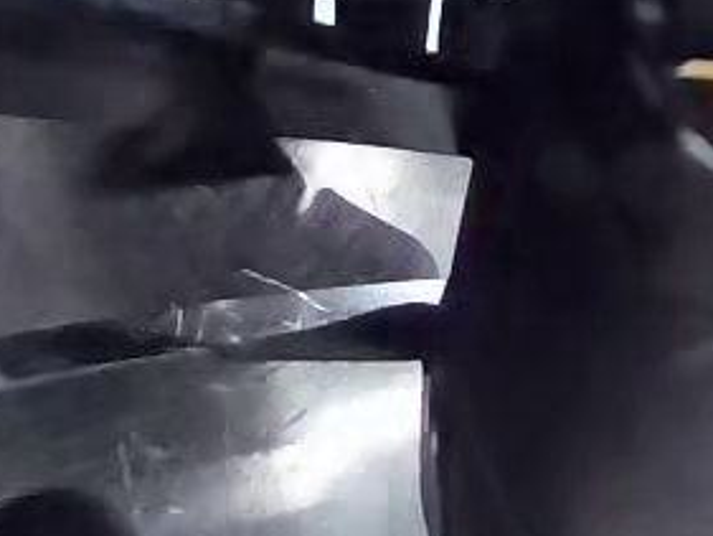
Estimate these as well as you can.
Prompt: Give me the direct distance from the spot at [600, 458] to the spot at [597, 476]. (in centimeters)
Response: 0.2

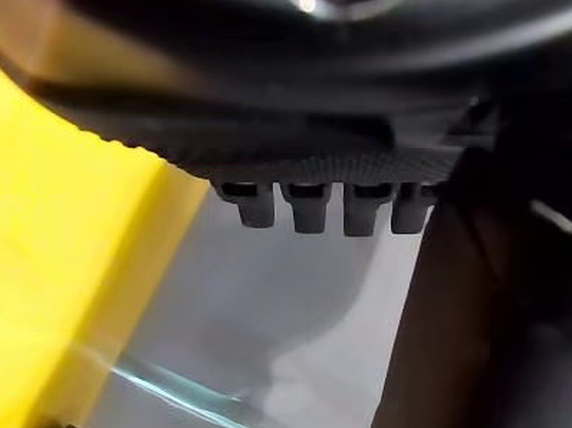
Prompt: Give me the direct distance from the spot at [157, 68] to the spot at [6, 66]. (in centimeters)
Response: 2.1

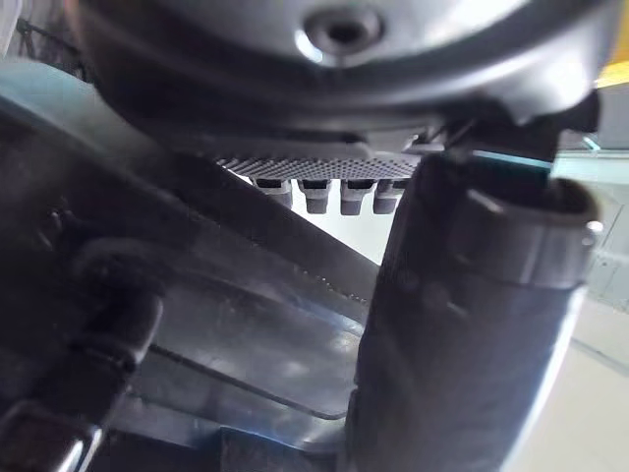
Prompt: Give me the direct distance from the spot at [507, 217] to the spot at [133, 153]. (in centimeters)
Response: 9.6

